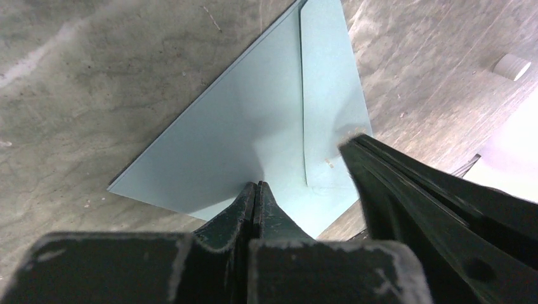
### lateral offset of the envelope @ x=262, y=129 from the gripper fingers in cm? Reply in plain English.
Roughly 0.3cm right for the envelope @ x=262, y=129.

### Distance of the envelope @ x=262, y=129 from the lens in cm? Reply in plain English.
Somewhere near 12.6cm.

